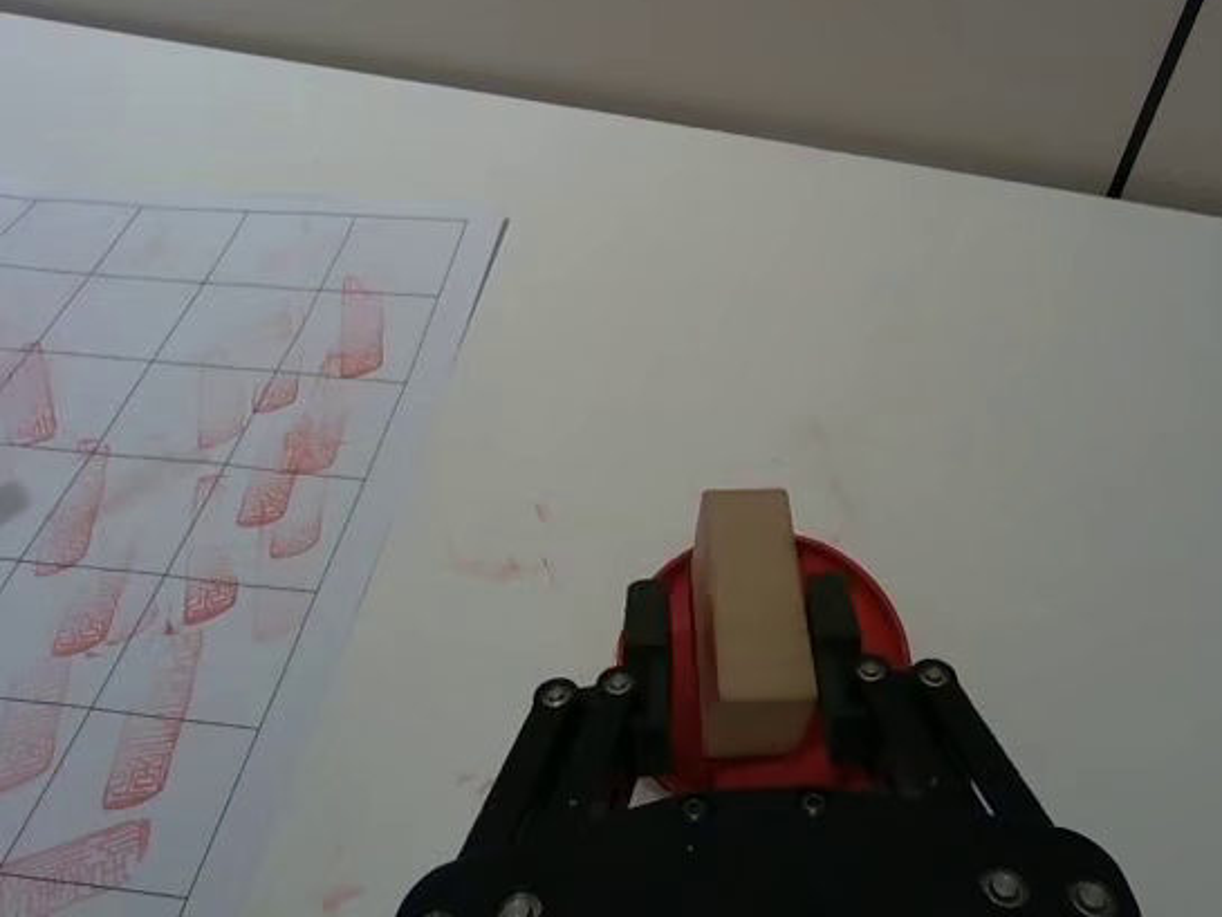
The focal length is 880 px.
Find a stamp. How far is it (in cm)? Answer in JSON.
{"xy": [745, 615], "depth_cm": 15.8}
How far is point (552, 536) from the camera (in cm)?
22.6
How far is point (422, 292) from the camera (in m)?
0.27
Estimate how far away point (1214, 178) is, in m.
0.30
